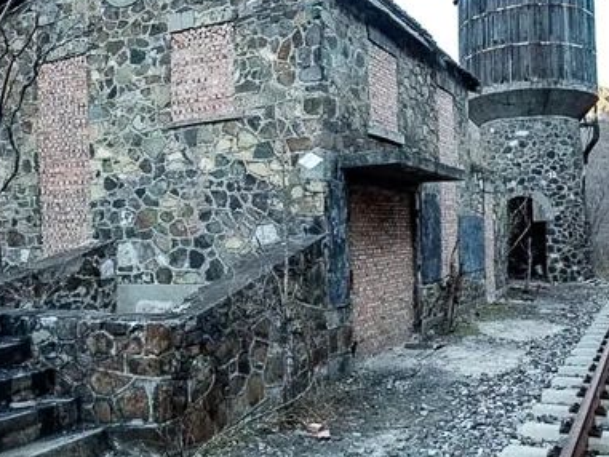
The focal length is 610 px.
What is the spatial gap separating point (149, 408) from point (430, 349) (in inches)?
192

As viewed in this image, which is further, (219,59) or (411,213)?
(411,213)

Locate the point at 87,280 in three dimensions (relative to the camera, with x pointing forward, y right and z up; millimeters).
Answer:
(8983, -2850, -677)

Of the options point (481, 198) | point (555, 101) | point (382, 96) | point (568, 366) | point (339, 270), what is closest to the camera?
point (568, 366)

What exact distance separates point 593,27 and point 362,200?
13.7 metres

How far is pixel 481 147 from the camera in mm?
18769

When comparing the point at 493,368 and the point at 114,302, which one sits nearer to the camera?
the point at 493,368

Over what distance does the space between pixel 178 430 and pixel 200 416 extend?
0.86 ft

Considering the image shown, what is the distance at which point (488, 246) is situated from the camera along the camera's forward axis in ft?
44.8

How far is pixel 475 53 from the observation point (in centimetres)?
1884

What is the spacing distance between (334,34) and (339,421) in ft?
15.4

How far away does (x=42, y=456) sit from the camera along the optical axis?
512 cm

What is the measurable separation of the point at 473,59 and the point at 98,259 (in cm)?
1401

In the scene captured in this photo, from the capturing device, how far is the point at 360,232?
28.3 feet

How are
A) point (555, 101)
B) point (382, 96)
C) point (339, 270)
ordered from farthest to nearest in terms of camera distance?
point (555, 101)
point (382, 96)
point (339, 270)

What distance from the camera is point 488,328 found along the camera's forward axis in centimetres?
1054

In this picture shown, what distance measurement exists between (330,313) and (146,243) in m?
2.96

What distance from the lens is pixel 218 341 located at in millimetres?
5896

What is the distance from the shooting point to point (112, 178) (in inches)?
368

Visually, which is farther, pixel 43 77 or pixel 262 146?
pixel 43 77

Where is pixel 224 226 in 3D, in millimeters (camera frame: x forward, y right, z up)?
(8195, -973, 48)

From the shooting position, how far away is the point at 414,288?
10.2m

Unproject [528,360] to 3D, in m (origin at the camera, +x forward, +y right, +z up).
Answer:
(7.74, 2.95, -1.74)
